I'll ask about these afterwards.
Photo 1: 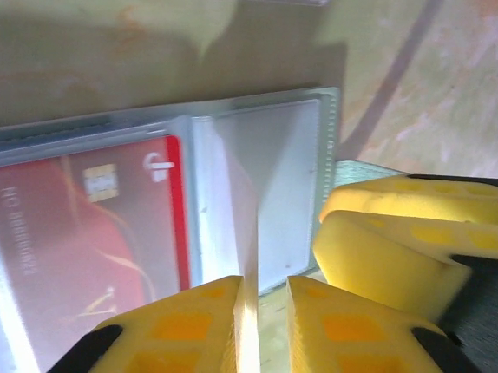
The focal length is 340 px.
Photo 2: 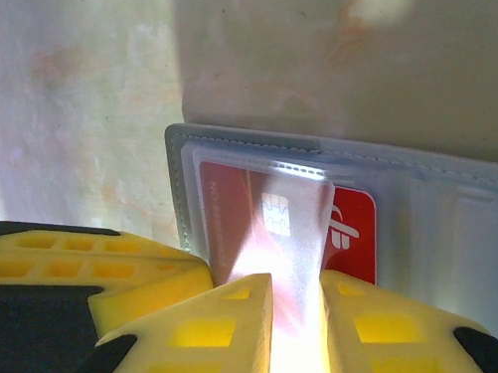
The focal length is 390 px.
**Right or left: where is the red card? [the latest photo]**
Right.

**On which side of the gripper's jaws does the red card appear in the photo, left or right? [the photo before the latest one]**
Left.

